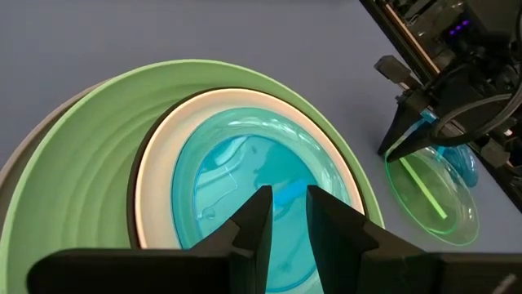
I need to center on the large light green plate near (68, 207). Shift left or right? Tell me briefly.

The large light green plate near (68, 207)? left.

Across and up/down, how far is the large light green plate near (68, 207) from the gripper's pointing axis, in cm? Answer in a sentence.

Move the gripper 11.8 centimetres left and 2.4 centimetres down.

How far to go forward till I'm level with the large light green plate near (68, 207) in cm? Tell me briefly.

2.8 centimetres or so.

